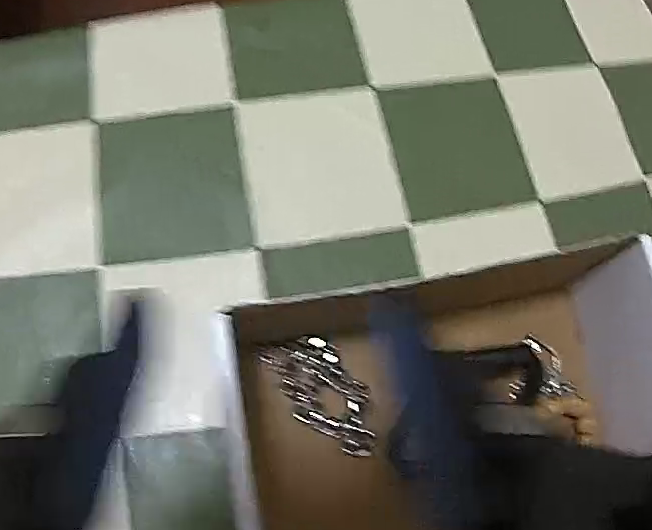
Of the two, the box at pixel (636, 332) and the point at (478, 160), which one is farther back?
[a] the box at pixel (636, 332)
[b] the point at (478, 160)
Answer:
[b]
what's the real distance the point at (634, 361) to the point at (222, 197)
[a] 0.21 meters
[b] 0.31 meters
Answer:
[a]
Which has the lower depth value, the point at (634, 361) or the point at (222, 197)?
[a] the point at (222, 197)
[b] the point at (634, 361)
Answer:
[b]
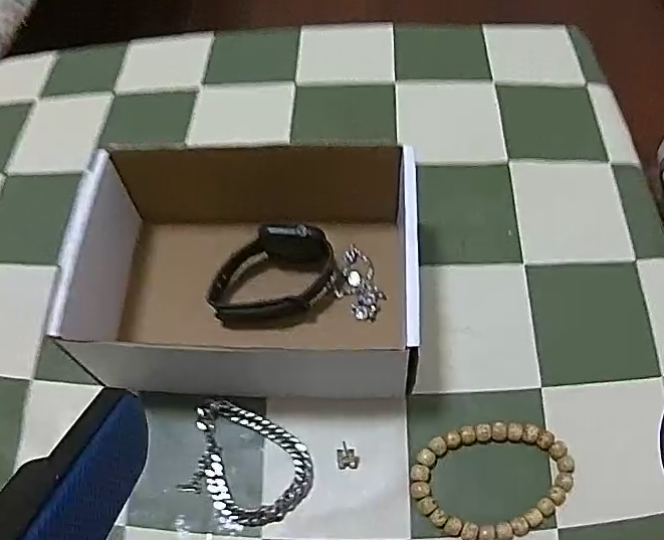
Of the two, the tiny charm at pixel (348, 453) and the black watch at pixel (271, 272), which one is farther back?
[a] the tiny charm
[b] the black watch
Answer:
[b]
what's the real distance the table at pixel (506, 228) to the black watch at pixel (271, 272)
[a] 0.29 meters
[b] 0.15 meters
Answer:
[b]
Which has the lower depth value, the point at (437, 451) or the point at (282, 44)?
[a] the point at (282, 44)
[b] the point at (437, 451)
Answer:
[b]
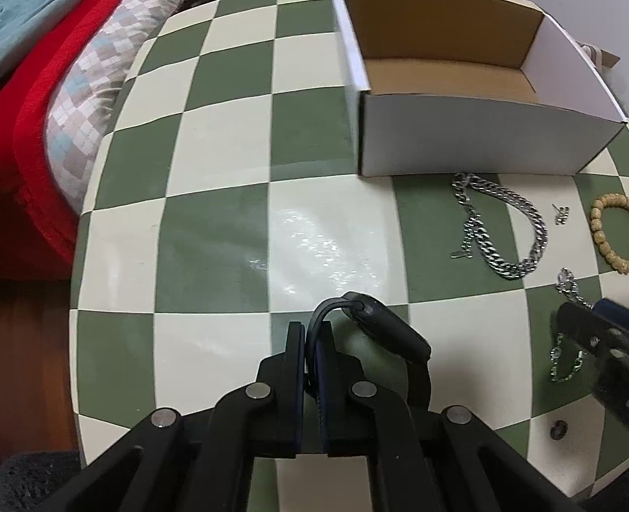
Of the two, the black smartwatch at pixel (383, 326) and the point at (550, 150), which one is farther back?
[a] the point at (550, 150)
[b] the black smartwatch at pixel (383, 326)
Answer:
[a]
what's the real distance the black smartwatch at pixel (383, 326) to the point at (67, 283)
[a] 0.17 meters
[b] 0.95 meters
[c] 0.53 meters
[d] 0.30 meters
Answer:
[b]
